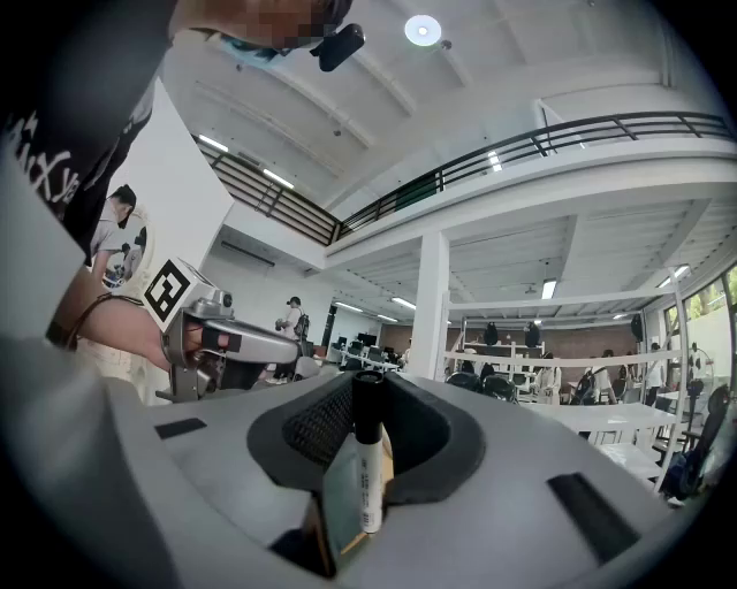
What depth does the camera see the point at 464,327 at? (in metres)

Approx. 1.806 m

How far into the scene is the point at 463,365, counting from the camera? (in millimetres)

Approx. 1707 mm

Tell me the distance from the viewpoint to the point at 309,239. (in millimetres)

Approx. 3424 mm

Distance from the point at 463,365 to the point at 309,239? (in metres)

Approx. 3.423 m

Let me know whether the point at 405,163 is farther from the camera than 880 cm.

Nope

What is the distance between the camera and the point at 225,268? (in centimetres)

Approx. 335.6 cm

